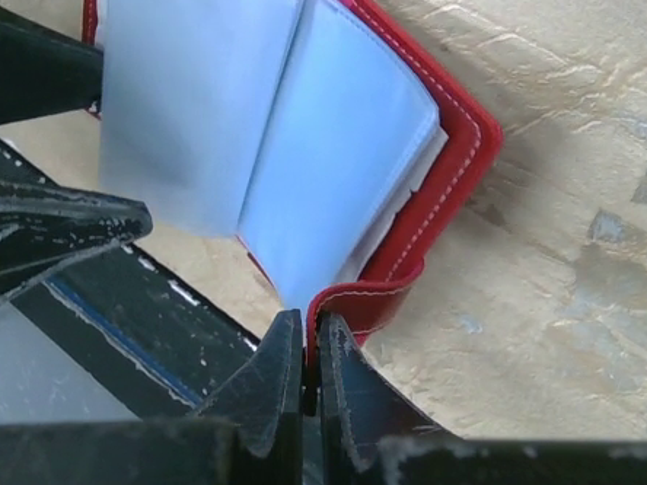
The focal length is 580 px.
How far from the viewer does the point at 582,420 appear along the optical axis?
0.578ft

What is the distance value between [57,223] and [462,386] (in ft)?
0.46

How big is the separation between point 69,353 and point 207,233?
7.03 inches

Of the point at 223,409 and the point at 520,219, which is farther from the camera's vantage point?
the point at 520,219

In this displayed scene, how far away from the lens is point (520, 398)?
185 millimetres

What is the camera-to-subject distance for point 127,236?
0.17 metres

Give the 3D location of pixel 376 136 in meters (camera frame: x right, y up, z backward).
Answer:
(0.014, 0.028, -0.155)

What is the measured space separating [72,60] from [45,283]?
16.7cm

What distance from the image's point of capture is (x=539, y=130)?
14.7 centimetres

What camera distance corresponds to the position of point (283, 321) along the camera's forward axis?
133 mm

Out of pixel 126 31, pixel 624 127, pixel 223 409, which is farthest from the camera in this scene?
pixel 126 31

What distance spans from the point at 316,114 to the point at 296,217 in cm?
3.4

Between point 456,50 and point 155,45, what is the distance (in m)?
0.09

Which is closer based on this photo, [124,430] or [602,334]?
[124,430]

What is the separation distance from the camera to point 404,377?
209 mm

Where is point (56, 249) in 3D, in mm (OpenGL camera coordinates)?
(-80, -2, -169)

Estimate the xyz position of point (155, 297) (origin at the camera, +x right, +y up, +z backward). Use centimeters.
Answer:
(-7.9, -2.6, -26.9)

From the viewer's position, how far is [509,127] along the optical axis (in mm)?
151

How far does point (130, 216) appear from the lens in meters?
0.17

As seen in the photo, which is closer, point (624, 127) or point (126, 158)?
point (624, 127)

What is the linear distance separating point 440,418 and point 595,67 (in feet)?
0.43

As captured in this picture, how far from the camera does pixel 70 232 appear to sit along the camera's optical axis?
6.47 inches

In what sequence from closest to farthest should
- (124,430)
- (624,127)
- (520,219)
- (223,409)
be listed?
(124,430)
(223,409)
(624,127)
(520,219)
